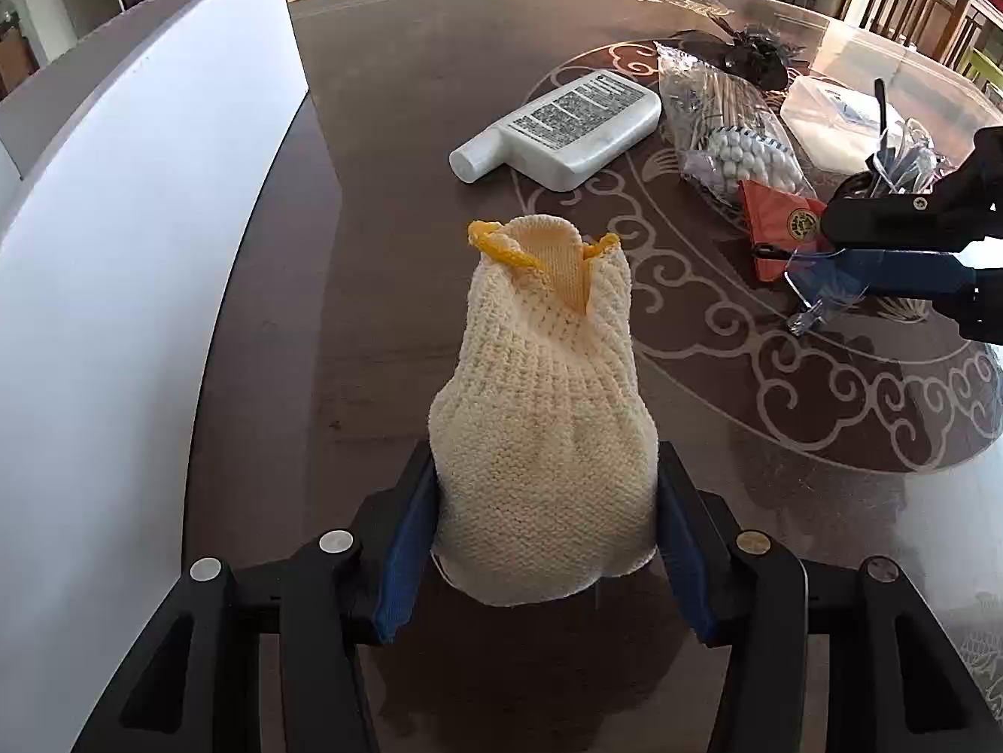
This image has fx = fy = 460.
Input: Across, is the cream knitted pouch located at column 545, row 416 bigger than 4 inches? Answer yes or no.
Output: no
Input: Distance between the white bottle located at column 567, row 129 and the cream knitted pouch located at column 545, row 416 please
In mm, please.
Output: roughly 144 millimetres
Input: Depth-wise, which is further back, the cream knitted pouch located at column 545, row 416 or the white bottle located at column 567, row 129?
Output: the white bottle
